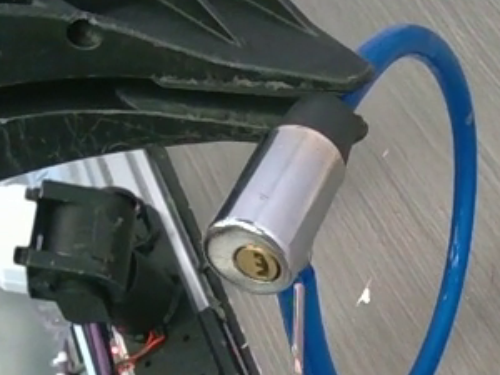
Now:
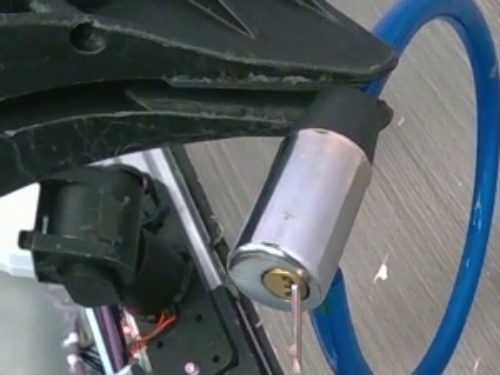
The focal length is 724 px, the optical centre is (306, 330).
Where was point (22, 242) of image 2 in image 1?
[17, 258]
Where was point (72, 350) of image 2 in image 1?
[60, 369]
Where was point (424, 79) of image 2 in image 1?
[407, 113]
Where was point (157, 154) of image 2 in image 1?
[148, 177]
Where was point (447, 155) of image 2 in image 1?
[429, 185]
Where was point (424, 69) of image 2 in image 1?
[408, 104]
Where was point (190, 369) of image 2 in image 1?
out of view
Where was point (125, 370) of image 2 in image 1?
out of view
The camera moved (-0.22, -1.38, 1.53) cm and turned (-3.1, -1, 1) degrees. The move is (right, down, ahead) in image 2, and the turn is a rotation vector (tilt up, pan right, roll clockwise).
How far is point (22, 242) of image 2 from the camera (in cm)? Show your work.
Same point in image 1: (17, 258)
Lens distortion: small
Corrected for the turn = (17, 258) rotated by (3.1, 1, -1) degrees = (28, 224)
Parallax in y = 224 − 242 = -18 px
Pixels from centre = 224 − 330 = -106 px
Depth = (focal length × move down − pixels from centre × move ahead) / parallax = (724 × (-1.38) − (-106) × 1.53) / (-18) = (-999.12 − (-162.18)) / (-18) = -836.94 / (-18) = 46.5 cm
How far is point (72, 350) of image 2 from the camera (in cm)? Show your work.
Same point in image 1: (60, 369)
Lens distortion: small
Corrected for the turn = (60, 369) rotated by (3.1, 1, -1) degrees = (75, 334)
Parallax in y = 334 − 350 = -16 px
Pixels from centre = 334 − 330 = 4 px
Depth = (focal length × move down − pixels from centre × move ahead) / parallax = (724 × (-1.38) − 4 × 1.53) / (-16) = (-999.12 − 6.12) / (-16) = -1005.24 / (-16) = 62.8 cm
